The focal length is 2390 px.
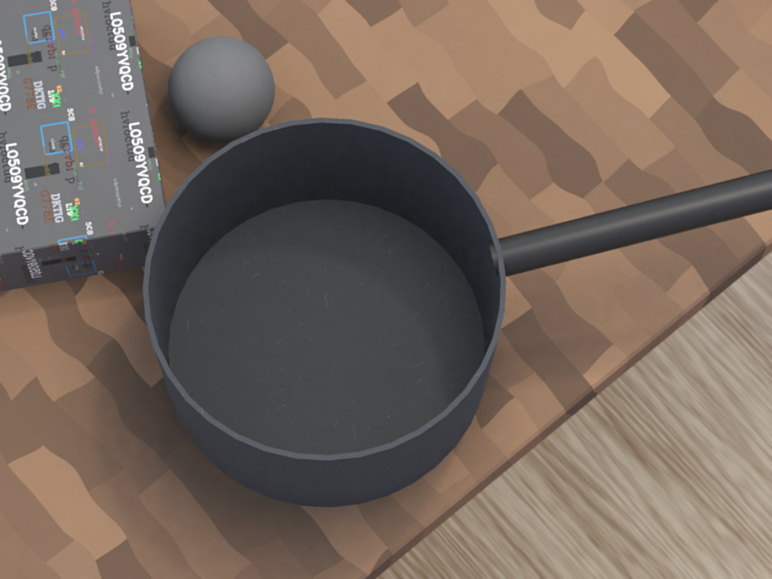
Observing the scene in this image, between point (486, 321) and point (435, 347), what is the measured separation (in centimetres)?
3.8

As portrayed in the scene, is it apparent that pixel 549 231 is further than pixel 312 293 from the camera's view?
No

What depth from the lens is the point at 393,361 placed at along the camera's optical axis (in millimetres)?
1418

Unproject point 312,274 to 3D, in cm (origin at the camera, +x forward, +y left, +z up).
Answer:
(143.5, 4.4, 0.9)

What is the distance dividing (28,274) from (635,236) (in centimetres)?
36.3

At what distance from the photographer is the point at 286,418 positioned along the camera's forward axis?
4.611 feet

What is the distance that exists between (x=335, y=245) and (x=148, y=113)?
0.138 meters

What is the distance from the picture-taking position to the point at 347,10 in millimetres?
1498

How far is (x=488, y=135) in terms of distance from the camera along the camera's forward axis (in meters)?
1.471

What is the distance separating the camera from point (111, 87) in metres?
1.412

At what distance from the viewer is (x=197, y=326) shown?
1424 mm

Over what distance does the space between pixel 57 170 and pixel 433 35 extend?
258 mm

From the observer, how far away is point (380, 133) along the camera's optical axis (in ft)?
4.427

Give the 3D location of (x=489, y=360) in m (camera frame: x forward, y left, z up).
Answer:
(1.311, -0.057, -0.039)

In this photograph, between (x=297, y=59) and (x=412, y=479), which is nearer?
(x=412, y=479)

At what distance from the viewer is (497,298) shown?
133.8 cm

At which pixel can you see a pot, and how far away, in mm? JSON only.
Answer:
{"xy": [353, 301], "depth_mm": 1430}
